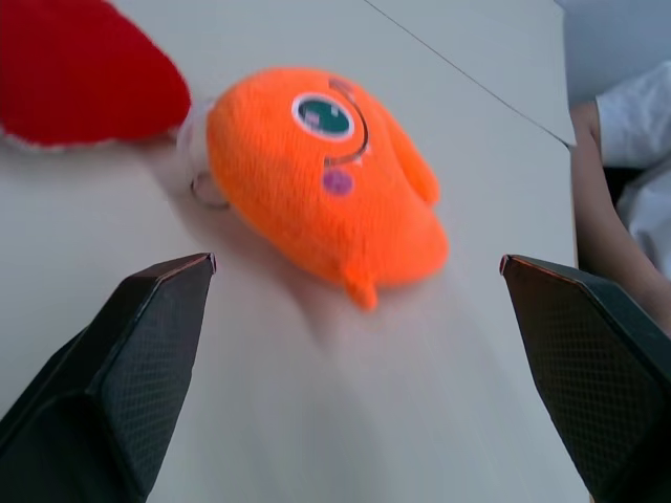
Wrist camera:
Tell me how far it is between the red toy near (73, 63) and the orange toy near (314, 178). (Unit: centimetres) 9.2
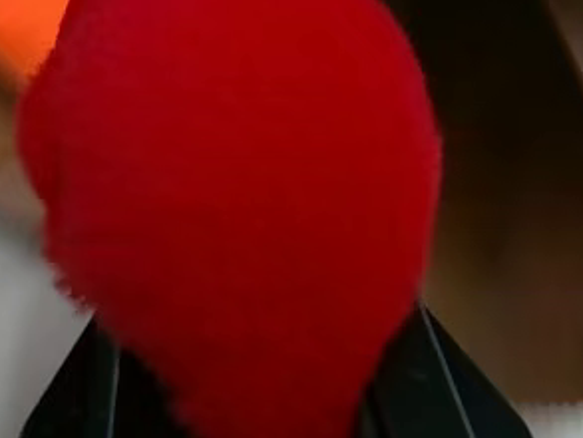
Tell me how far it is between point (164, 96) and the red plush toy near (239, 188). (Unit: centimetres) 0.9
